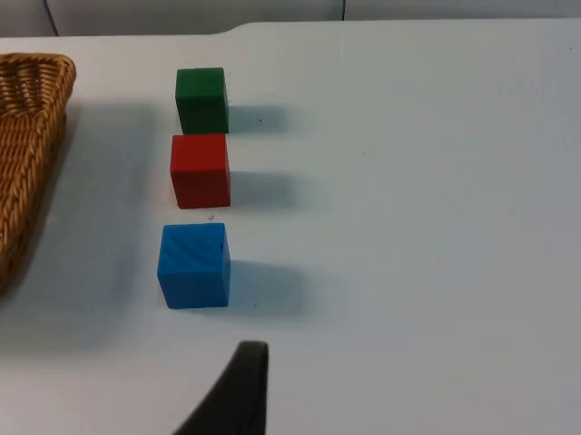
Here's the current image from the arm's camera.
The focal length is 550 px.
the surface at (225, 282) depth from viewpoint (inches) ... 17.2
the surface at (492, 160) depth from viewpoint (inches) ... 22.3
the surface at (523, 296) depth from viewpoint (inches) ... 17.9
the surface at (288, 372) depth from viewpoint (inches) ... 16.3
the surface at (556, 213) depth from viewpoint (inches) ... 20.3
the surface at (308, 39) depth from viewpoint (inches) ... 28.6
